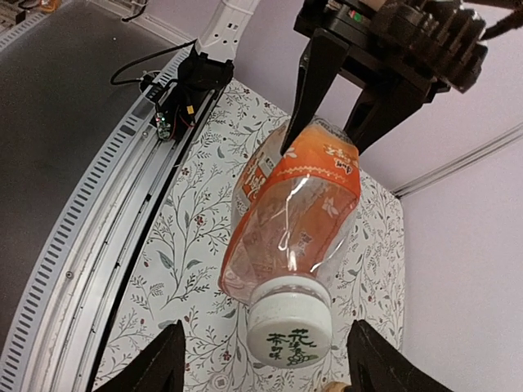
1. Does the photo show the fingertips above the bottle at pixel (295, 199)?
No.
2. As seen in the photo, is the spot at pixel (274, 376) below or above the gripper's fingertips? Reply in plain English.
The spot at pixel (274, 376) appears below the gripper's fingertips in the photo.
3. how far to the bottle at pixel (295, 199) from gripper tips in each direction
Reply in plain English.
12 mm right, 38 mm up and 38 mm forward to reach the bottle at pixel (295, 199).
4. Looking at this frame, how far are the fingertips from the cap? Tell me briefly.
About 23 mm.
